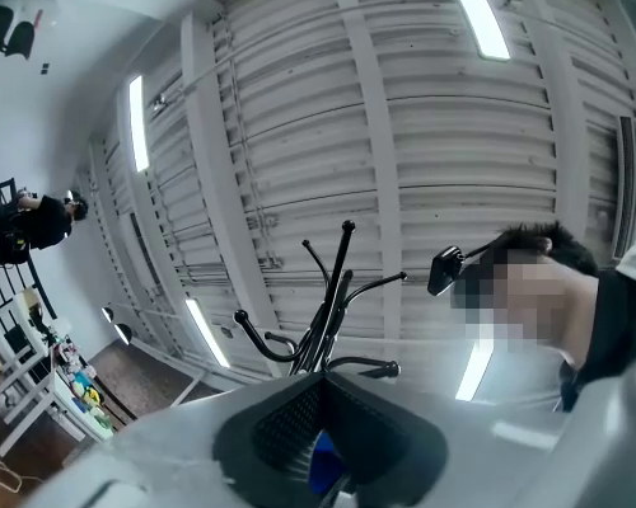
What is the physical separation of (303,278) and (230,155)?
1.631 metres

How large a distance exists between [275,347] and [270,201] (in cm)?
193.4

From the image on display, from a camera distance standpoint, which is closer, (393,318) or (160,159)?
(393,318)

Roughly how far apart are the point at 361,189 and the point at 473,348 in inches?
64.73

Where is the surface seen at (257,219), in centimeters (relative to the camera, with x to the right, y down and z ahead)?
(-67.9, -40.2, 211.9)

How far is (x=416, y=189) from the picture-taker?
1513 mm

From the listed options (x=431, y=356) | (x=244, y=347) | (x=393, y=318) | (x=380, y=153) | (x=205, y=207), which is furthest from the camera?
(x=244, y=347)

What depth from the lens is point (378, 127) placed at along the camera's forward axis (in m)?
1.233

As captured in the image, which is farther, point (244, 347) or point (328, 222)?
point (244, 347)

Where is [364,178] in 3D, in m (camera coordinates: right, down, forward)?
(0.404, -0.674, 1.630)

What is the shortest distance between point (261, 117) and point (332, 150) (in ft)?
2.742

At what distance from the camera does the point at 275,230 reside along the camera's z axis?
2.097 metres

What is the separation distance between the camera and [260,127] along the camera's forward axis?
176.2 centimetres

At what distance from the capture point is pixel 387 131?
1.216 m

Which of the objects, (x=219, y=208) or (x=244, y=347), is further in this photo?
(x=244, y=347)

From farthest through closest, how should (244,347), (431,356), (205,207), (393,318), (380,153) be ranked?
(244,347)
(205,207)
(431,356)
(393,318)
(380,153)

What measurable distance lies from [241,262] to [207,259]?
3.080ft

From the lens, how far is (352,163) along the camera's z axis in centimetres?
161.8

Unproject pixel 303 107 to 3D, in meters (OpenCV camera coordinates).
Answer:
(-0.138, -1.367, 1.577)

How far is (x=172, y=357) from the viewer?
3.500 m

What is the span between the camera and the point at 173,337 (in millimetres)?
3646

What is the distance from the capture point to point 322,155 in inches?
66.16

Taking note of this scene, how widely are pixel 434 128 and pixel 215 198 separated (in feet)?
6.792
